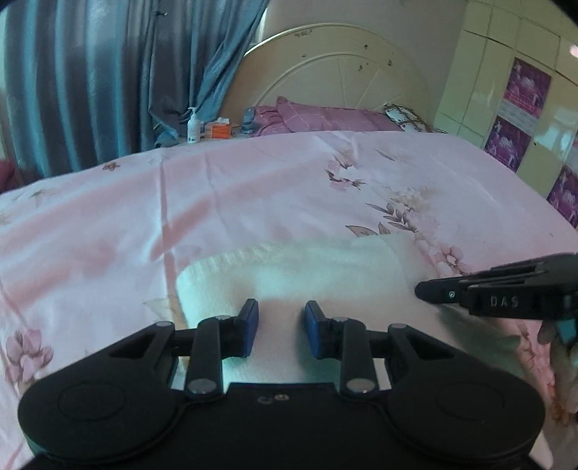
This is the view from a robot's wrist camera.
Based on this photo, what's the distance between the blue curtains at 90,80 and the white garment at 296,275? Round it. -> About 54 inches
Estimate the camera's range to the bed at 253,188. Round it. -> About 11 inches
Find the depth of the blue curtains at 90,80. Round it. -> About 33 inches
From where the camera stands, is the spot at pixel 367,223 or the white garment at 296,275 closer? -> The white garment at 296,275
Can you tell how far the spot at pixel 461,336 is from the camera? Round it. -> About 7 inches
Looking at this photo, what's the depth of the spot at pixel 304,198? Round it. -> About 12 inches
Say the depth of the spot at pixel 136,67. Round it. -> About 35 inches
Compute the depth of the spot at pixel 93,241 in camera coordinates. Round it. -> About 8 inches
